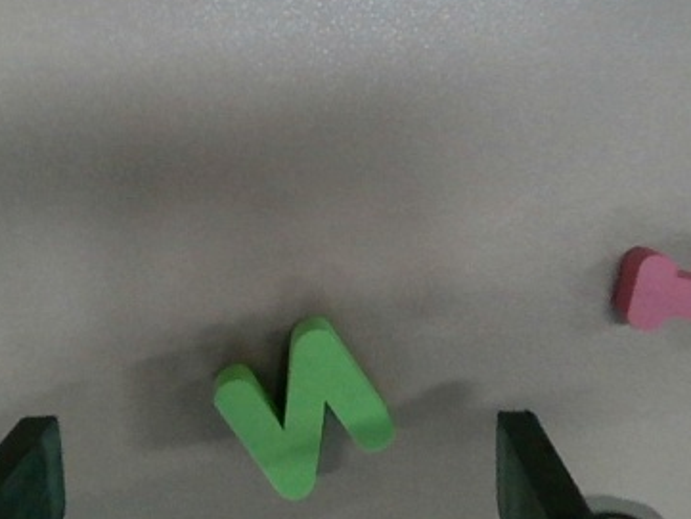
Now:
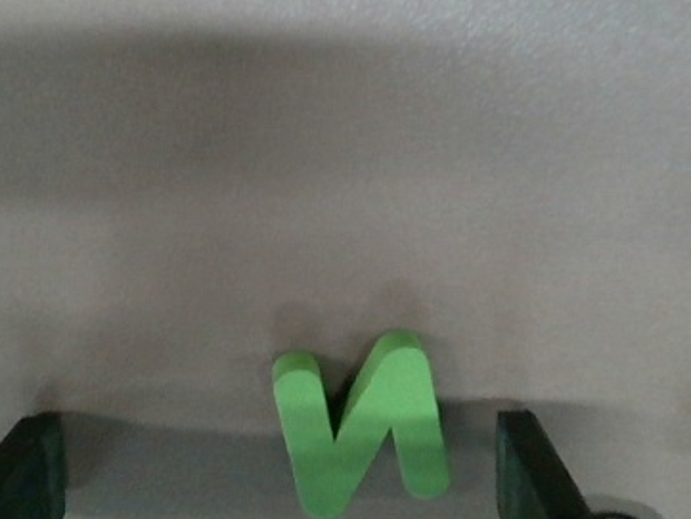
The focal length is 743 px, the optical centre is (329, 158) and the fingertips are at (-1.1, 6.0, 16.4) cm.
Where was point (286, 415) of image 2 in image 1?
[235, 419]
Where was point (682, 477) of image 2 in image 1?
[598, 358]
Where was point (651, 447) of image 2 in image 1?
[561, 339]
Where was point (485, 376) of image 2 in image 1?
[392, 328]
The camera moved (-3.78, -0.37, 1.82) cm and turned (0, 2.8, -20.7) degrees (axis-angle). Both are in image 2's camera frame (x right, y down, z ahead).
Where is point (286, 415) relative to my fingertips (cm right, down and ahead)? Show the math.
Same point in image 1: (235, 419)
Lens distortion: small
With the camera's turn undone = (235, 419) rotated by (0, -2.8, 20.7) degrees = (111, 365)
Disparity in x = 111 − 286 = -175 px
Pixels from centre = 111 − 329 = -218 px
Depth = (focal length × move right − pixels from centre × move ahead) ÷ disparity = (743 × (-3.78) − (-218) × 1.82) ÷ (-175) = (-2808.54 − (-396.76)) ÷ (-175) = -2411.78 ÷ (-175) = 13.8 cm
Right of the camera = (x − centre x) × depth ÷ focal length = (286 − 329) × 13.8 ÷ 743 = -0.8 cm
Down from the camera = (y − centre y) × depth ÷ focal length = (415 − 158) × 13.8 ÷ 743 = 4.8 cm
From the fingertips = (right, down, depth) − fingertips = (-0.8, 4.8, 13.8) − (-1.1, 6.0, 16.4) = (0.3, -1.2, -2.6) cm
If I closed now, would that point be between the fingertips? maybe
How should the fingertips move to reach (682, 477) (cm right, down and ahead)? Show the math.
Same point in image 1: (598, 358)
Lens distortion: small
With the camera's turn undone = (598, 358) rotated by (0, -2.8, 20.7) degrees = (472, 430)
Disparity in x = 472 − 682 = -210 px
Pixels from centre = 472 − 329 = 143 px
Depth = (focal length × move right − pixels from centre × move ahead) ÷ disparity = (743 × (-3.78) − 143 × 1.82) ÷ (-210) = (-2808.54 − 260.26) ÷ (-210) = -3068.8 ÷ (-210) = 14.6 cm
Right of the camera = (x − centre x) × depth ÷ focal length = (682 − 329) × 14.6 ÷ 743 = 6.9 cm
Down from the camera = (y − centre y) × depth ÷ focal length = (477 − 158) × 14.6 ÷ 743 = 6.3 cm
From the fingertips = (right, down, depth) − fingertips = (6.9, 6.3, 14.6) − (-1.1, 6.0, 16.4) = (8.0, 0.3, -1.8) cm
If I closed now, would that point be between the fingertips? no
